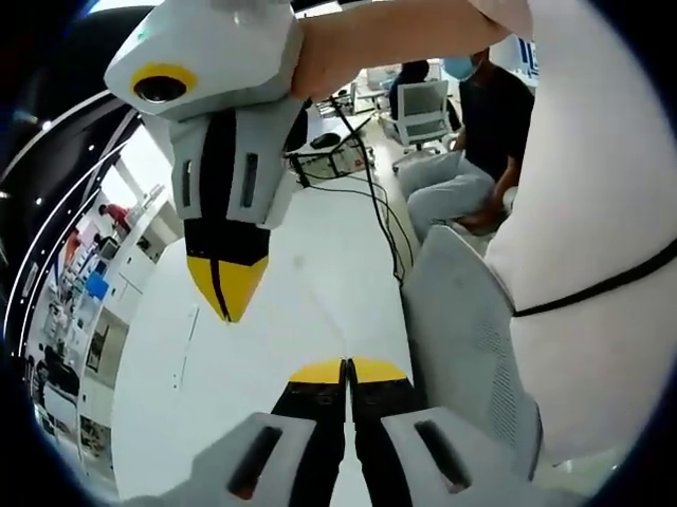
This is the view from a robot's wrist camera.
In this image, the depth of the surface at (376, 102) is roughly 116.0in.
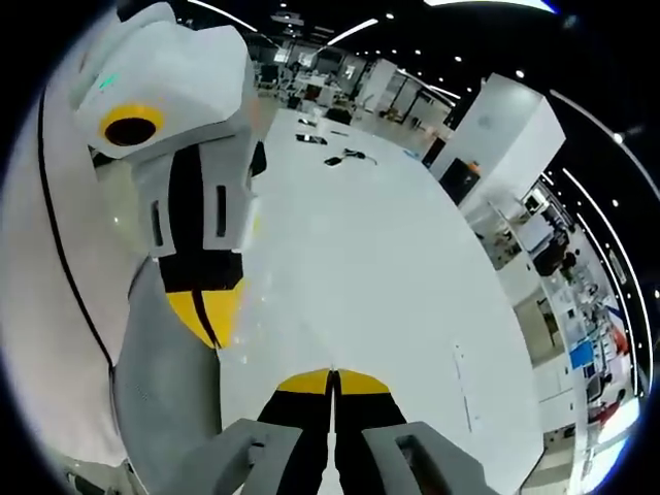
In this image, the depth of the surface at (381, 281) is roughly 22.3in.
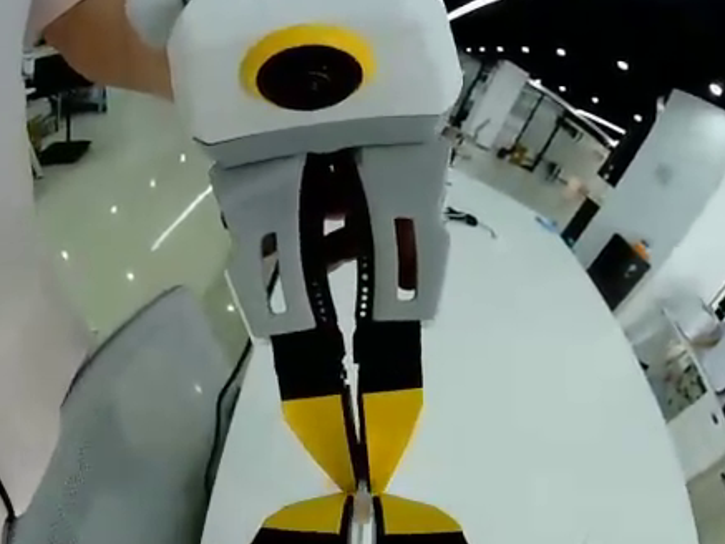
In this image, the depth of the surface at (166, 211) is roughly 87.0in.
